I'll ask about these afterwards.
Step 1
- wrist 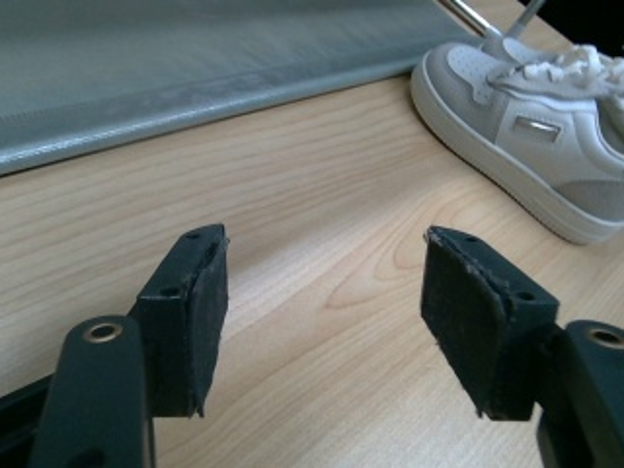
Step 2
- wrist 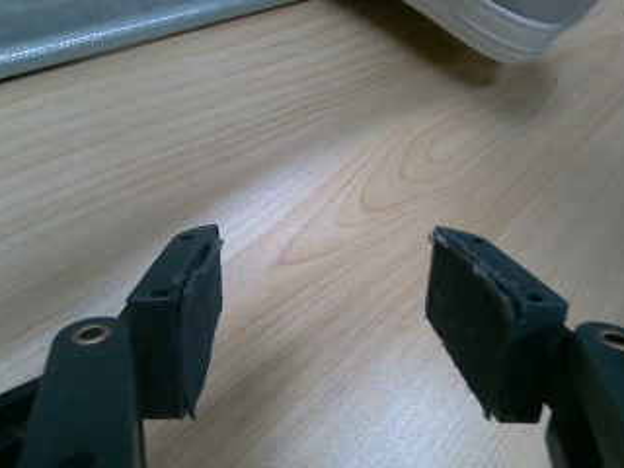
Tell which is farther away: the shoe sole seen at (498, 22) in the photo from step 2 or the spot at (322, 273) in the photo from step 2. the shoe sole seen at (498, 22) in the photo from step 2
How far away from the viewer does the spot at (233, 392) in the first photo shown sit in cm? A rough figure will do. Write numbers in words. fifteen centimetres
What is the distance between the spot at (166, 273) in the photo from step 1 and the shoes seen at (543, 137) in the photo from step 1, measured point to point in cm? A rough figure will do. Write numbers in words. twenty-four centimetres
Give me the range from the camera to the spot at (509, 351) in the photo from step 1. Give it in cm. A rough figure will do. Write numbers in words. seven centimetres
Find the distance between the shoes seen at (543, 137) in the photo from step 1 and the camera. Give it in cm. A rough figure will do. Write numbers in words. twenty-five centimetres
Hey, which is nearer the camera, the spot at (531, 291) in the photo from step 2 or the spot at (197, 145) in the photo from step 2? the spot at (531, 291) in the photo from step 2
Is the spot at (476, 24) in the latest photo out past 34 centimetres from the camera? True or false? false
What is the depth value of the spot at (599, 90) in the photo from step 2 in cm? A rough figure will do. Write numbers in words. thirty-one centimetres
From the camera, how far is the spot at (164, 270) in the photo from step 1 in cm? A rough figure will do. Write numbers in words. eight centimetres
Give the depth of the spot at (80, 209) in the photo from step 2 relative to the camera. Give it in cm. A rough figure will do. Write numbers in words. thirteen centimetres
